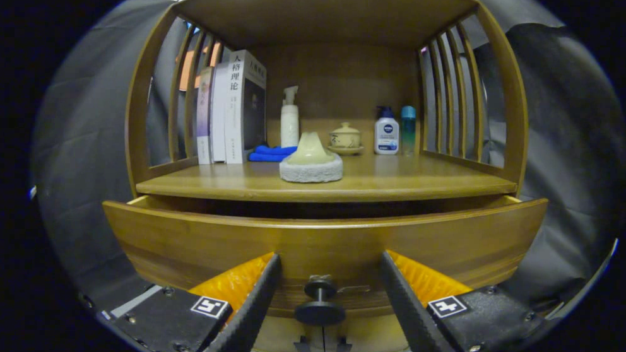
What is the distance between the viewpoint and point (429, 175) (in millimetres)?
237

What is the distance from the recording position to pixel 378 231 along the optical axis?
0.14 m

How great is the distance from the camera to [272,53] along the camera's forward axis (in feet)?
1.55

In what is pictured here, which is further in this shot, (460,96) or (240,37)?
(240,37)

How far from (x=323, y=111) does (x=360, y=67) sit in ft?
0.58

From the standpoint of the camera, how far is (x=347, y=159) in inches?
15.69

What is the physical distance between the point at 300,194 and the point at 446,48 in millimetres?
470

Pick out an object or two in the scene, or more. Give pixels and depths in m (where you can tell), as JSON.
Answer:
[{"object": "round knob", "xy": [320, 303]}, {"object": "sponge-based scrubber", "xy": [311, 161], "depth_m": 0.218}, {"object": "worktop", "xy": [327, 185], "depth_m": 0.206}, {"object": "spray bottle", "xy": [289, 118], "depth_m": 0.470}, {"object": "lidded cup", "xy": [346, 137], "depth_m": 0.436}]

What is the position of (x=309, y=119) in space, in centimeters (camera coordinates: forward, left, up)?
(51.1, 1.1, 16.8)

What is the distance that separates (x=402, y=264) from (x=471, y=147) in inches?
12.58

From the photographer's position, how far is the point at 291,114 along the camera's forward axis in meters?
0.47

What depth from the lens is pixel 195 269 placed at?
15.8cm

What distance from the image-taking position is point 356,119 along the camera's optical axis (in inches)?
19.61

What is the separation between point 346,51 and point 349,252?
0.56 meters

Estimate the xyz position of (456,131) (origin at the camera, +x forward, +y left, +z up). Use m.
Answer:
(0.333, -0.293, 0.107)

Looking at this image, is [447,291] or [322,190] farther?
[322,190]

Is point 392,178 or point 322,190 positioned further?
point 392,178

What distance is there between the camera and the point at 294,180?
0.715 ft
